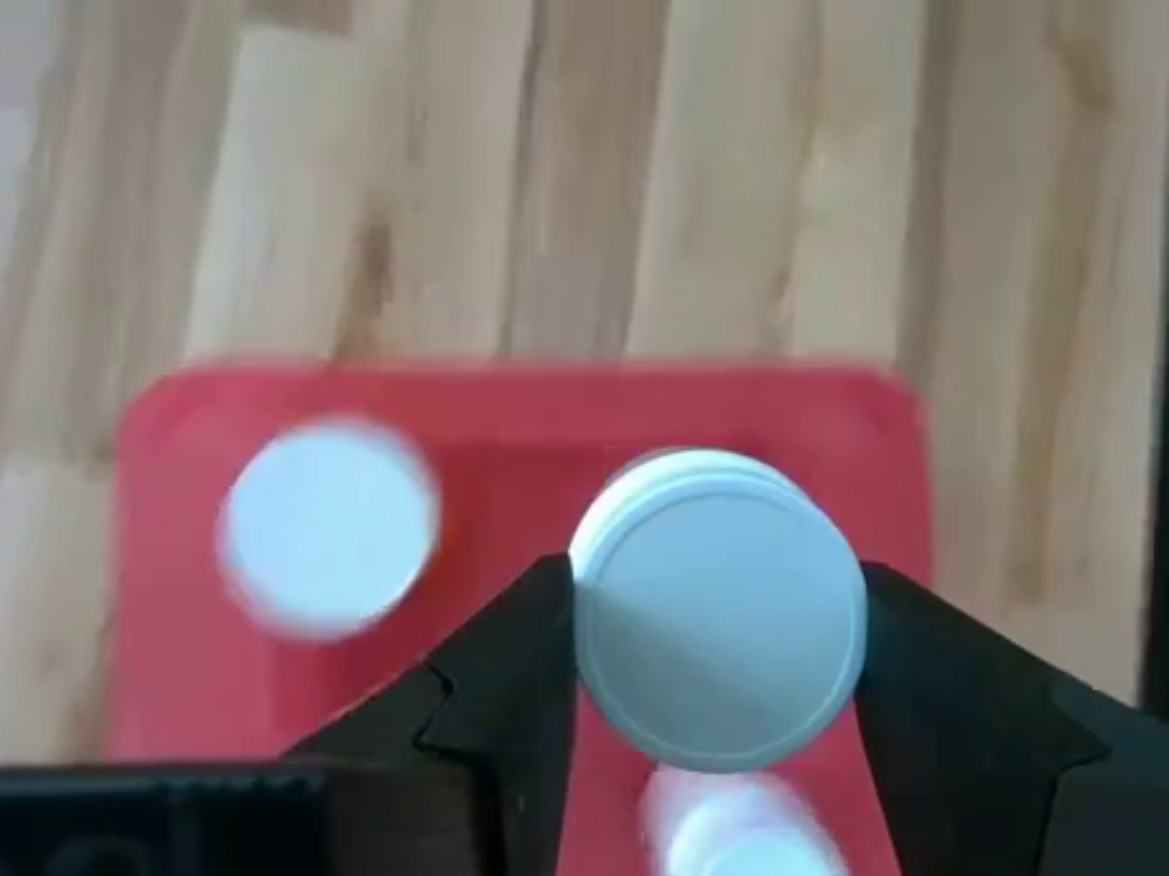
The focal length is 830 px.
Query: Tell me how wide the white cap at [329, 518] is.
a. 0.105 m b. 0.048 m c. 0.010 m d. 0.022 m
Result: b
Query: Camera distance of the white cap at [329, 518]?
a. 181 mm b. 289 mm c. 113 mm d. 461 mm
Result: a
